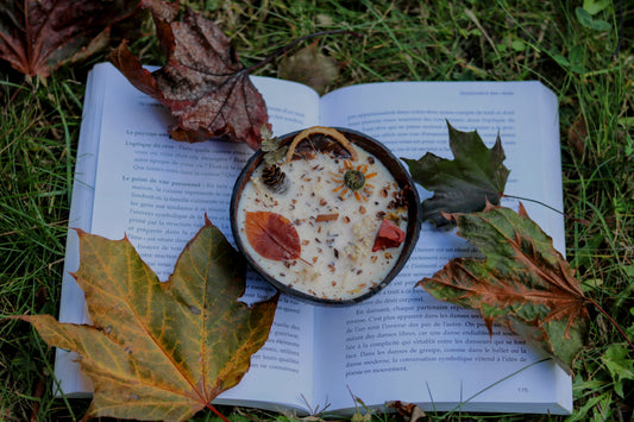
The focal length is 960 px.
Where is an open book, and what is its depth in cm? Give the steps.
Location: (306, 332)
Edge pixels: (77, 171), (570, 378)
Apparent span = sqrt((570 - 77)^2 + (378 - 171)^2) = 535 px
True span: about 33.9 cm
Distance from the camera = focal length * true span / apparent span = 960 * 33.9 / 535 = 60.8 cm
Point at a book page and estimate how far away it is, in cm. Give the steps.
Location: (181, 202)
Edge pixels: (110, 64), (302, 402)
Apparent span = sqrt((302 - 110)^2 + (402 - 64)^2) = 389 px
True span: about 24.9 cm
Distance from the camera = focal length * true span / apparent span = 960 * 24.9 / 389 = 61.4 cm
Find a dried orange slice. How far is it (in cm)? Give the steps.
Location: (325, 132)
Edge pixels: (293, 139), (351, 143)
Apparent span = sqrt((351 - 293)^2 + (143 - 139)^2) = 58 px
True span: about 3.6 cm
Distance from the camera = focal length * true span / apparent span = 960 * 3.6 / 58 = 59.6 cm
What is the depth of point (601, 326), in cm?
62.1
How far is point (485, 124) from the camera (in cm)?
63.8
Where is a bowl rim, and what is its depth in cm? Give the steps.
Location: (408, 233)
Edge pixels: (232, 231), (420, 207)
Apparent span = sqrt((420 - 232)^2 + (231 - 207)^2) = 190 px
True span: about 11.5 cm
Distance from the camera = focal length * true span / apparent span = 960 * 11.5 / 190 = 58.1 cm
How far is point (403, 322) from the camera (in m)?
0.602
